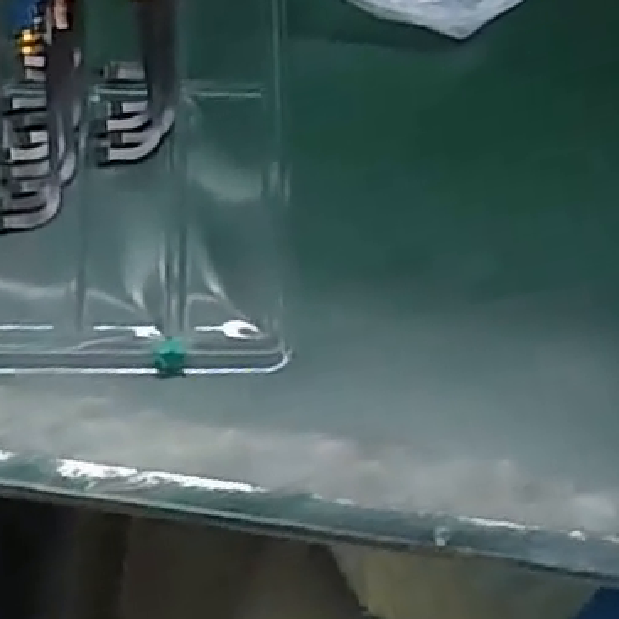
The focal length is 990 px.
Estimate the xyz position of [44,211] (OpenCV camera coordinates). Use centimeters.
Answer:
(-11.5, -4.2, 41.7)

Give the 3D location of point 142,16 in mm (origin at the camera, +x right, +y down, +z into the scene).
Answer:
(-79, -139, 454)

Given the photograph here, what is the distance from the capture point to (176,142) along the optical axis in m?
0.428

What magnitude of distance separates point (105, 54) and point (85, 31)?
18mm

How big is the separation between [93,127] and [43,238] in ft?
0.185

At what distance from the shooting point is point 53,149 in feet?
1.399

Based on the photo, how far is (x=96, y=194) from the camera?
0.421m

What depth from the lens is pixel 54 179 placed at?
423mm

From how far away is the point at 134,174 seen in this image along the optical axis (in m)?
0.425

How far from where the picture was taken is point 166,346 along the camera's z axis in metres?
0.396

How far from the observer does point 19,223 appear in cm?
41.4

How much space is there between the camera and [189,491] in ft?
1.273

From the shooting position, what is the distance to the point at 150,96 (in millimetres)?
436
